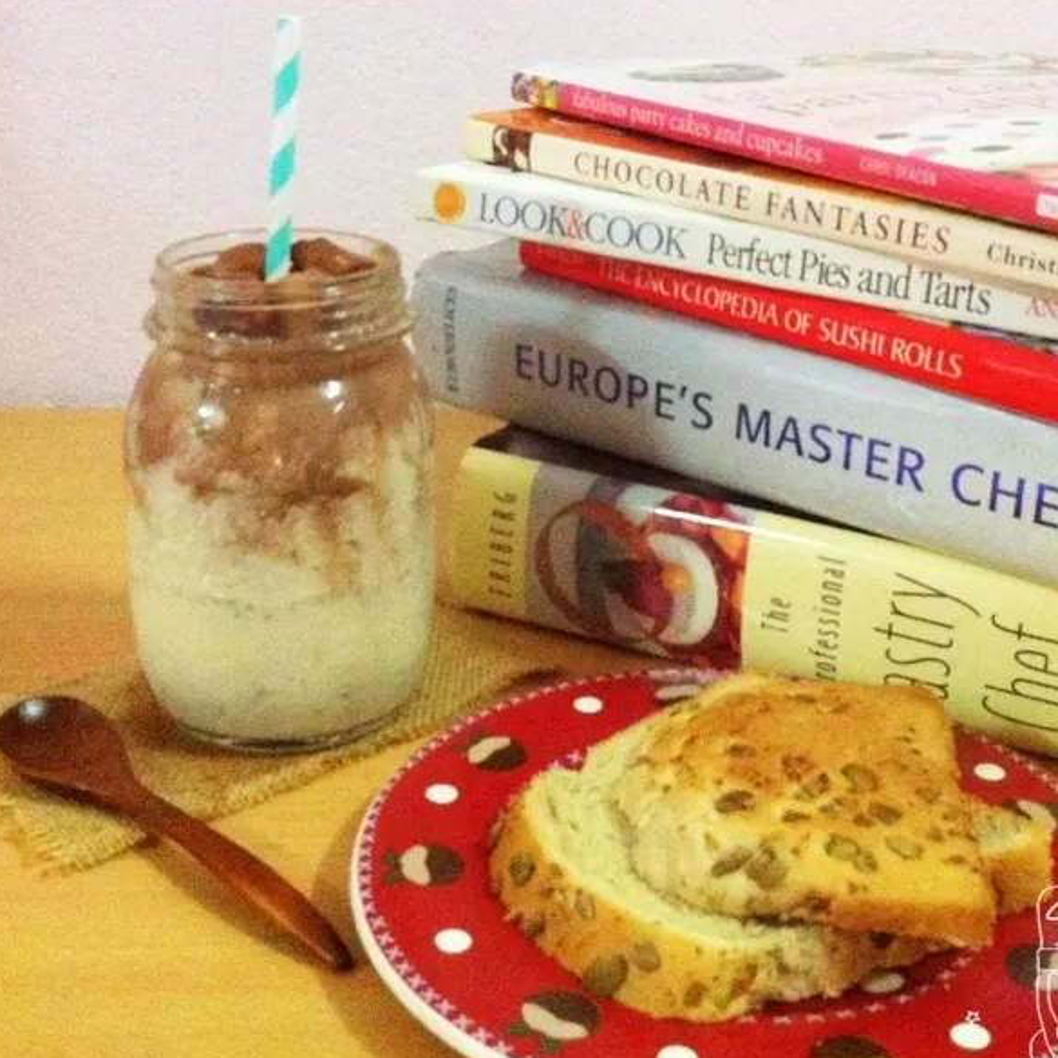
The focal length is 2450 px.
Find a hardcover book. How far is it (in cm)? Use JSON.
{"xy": [764, 257], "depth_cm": 73.5}
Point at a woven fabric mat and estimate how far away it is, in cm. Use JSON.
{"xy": [226, 773], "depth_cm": 69.6}
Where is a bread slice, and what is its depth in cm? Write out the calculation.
Location: (675, 937)
Edges: (496, 888), (1033, 899)
Size in the image = √((1033 − 496)² + (899 − 888)²) = 537 px
Physical size ≈ 13.2 cm
Depth = focal length × physical size / size in the image = 2450 × 13.2 / 537 = 60.2 cm
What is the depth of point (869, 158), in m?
0.711
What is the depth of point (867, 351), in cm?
72.7
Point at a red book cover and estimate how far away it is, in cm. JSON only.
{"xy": [914, 131], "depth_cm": 73.2}
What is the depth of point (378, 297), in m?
0.700
